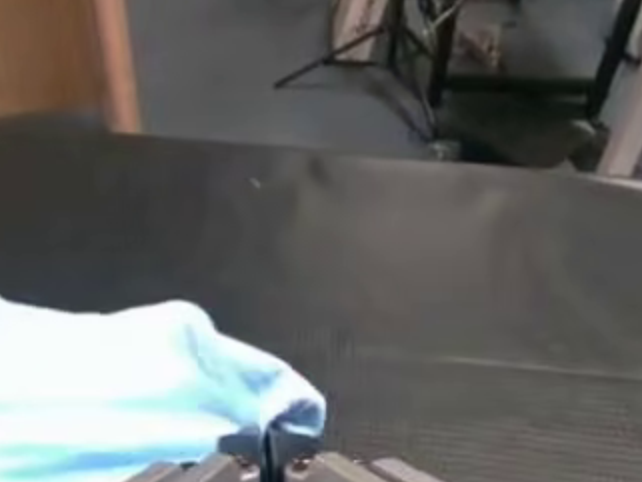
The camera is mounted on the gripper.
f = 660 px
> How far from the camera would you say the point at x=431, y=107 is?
about 83.9 inches
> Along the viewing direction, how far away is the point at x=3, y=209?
about 12.2 inches
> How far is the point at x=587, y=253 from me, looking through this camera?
about 12.4 inches
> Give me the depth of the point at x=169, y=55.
about 96.2 inches
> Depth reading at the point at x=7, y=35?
about 64.3 inches
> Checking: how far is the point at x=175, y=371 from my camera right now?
about 9.6 inches
